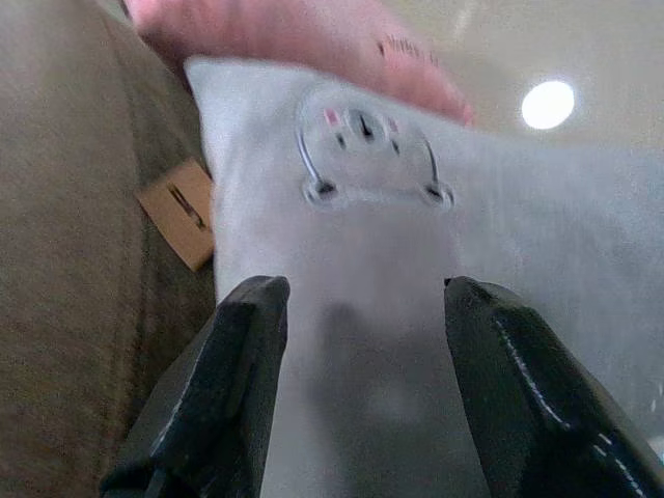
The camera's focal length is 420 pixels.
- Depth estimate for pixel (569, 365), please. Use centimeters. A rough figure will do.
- Approximately 7 centimeters.
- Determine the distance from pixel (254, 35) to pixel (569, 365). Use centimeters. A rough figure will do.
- About 28 centimeters, straight-line.
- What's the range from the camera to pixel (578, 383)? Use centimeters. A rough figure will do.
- The camera is 6 centimeters from pixel (578, 383).
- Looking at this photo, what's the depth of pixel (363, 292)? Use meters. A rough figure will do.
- That's 0.14 meters.
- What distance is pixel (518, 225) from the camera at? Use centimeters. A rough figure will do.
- 17 centimeters from the camera.
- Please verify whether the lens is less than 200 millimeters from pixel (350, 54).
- No
